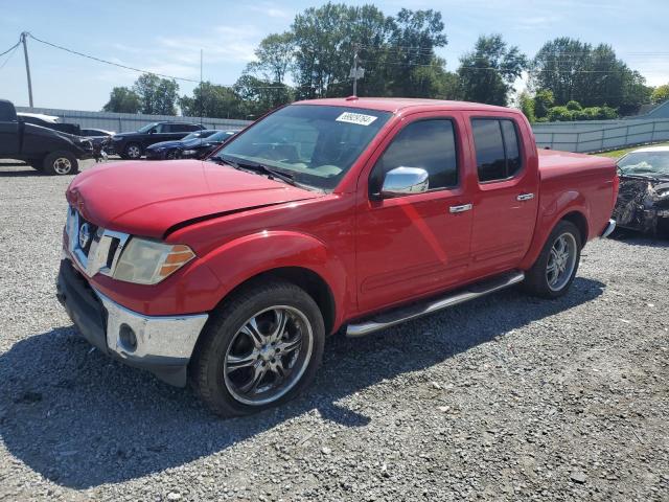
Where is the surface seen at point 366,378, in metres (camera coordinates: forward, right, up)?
(3.67, 0.23, -0.90)

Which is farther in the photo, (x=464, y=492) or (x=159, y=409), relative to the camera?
(x=159, y=409)

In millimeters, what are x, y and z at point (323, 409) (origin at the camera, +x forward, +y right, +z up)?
(3254, -69, -992)

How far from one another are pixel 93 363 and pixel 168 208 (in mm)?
1470

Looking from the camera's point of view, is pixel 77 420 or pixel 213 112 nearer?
pixel 77 420

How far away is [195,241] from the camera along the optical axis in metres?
2.73

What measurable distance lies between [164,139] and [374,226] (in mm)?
20172

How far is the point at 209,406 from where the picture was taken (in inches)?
120

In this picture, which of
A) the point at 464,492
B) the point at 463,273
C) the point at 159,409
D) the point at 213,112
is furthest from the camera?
the point at 213,112

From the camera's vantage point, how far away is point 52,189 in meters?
11.6

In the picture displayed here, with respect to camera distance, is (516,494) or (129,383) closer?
(516,494)

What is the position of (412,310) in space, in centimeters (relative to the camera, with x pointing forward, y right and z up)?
(392, 59, -45)

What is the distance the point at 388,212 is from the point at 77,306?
204cm

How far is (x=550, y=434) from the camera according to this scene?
10.3ft

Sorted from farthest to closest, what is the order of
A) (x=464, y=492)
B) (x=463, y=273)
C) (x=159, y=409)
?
(x=463, y=273) → (x=159, y=409) → (x=464, y=492)

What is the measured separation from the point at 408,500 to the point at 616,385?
7.01 feet

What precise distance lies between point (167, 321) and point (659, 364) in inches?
150

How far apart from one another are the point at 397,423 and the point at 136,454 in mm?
1489

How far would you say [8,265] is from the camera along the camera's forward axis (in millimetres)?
5672

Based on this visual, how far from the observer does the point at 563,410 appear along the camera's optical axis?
342 cm

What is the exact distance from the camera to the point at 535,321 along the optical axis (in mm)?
4922

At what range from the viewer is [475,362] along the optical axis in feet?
13.2

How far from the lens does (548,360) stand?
4129 millimetres
